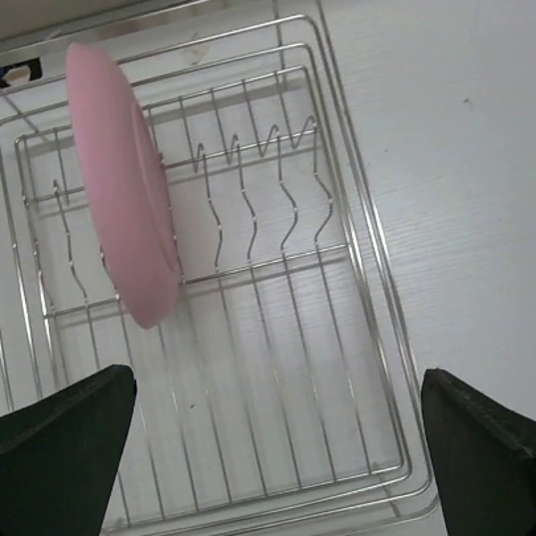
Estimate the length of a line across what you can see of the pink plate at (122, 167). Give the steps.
Real size ≈ 17.5 cm
Edges: (95, 48), (157, 323)
Size in pixels = √((157 - 95)² + (323 - 48)²) = 282 px
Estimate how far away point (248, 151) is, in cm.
48.9
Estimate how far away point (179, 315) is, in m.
0.48
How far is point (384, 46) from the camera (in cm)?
49.0
